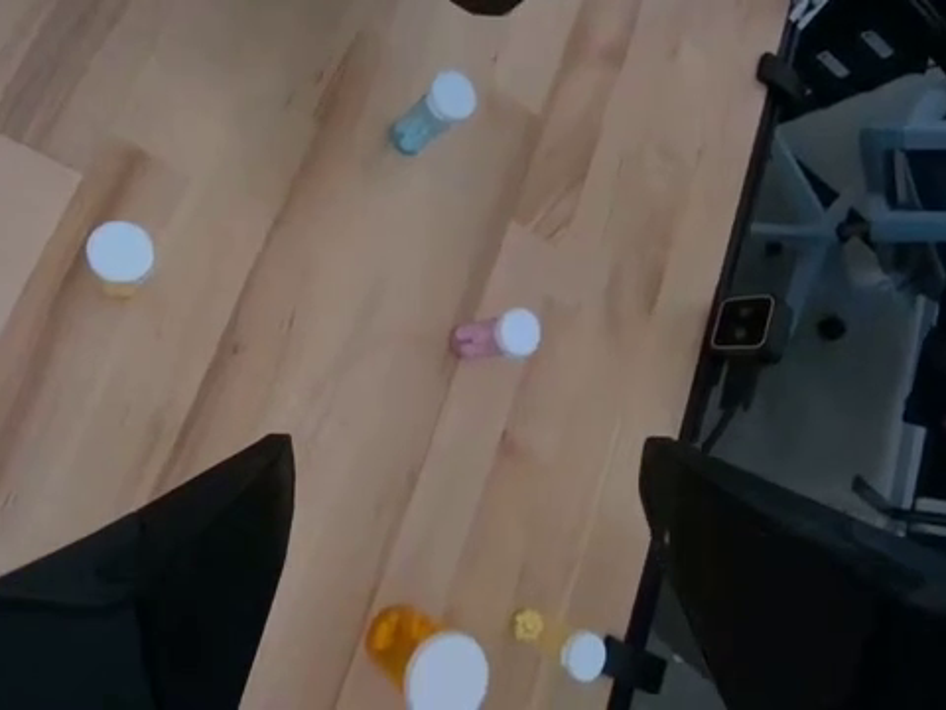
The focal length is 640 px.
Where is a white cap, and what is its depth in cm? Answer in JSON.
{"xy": [119, 253], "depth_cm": 26.3}
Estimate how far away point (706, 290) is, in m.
0.51
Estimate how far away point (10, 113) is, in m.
0.30
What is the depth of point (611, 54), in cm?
47.8
